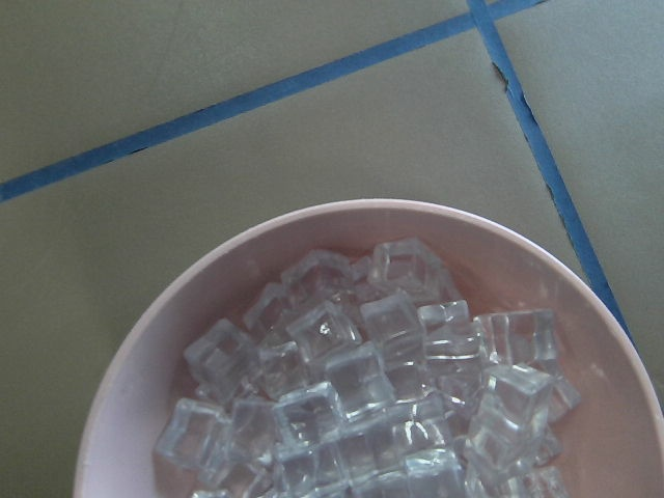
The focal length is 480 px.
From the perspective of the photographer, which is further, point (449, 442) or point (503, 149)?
point (503, 149)

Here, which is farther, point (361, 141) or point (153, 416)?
point (361, 141)

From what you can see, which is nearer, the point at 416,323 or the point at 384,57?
the point at 416,323

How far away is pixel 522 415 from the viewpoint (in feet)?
0.657

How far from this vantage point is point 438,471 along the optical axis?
199mm

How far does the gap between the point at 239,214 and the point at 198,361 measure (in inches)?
3.44

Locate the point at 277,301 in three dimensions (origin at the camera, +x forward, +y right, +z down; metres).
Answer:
(0.217, -0.025, 0.024)

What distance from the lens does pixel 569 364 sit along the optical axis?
0.198 meters

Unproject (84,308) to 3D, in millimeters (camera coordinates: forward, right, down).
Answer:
(255, -132, 33)

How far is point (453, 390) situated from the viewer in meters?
0.204

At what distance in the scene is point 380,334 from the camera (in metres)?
0.206

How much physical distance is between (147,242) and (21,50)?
13.2 cm

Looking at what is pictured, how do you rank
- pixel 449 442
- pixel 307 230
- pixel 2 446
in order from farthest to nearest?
pixel 2 446, pixel 449 442, pixel 307 230

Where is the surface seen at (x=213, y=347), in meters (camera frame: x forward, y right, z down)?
(0.212, -0.053, 0.044)

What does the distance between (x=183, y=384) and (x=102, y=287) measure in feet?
0.274

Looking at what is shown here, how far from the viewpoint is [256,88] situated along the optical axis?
271 mm

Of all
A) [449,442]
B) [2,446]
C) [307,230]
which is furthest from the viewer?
[2,446]

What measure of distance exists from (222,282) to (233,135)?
4.45 inches

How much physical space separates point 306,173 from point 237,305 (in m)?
0.090

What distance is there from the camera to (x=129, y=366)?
16.4 centimetres

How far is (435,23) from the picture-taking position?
11.02 inches

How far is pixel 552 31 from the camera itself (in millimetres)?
283

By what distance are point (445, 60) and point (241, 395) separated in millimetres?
214
